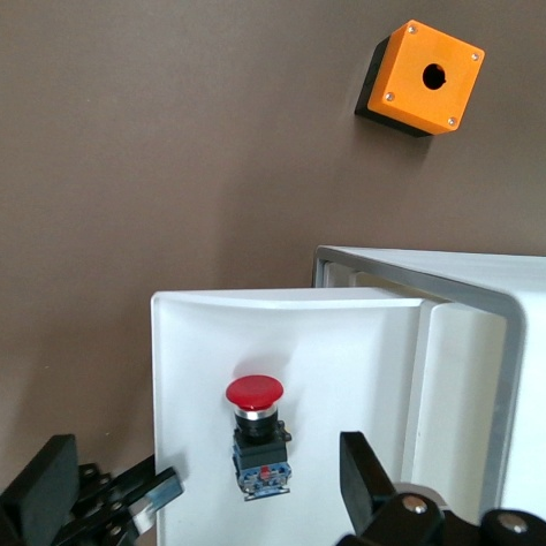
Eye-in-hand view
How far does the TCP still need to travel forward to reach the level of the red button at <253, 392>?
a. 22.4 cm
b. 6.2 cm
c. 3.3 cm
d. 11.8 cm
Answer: d.
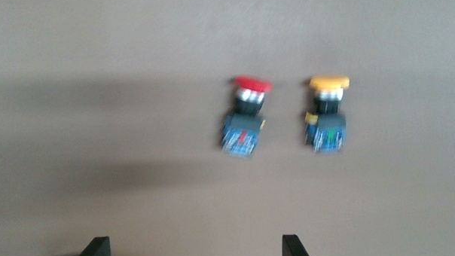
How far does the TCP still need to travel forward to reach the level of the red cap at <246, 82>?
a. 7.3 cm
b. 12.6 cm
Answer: b.
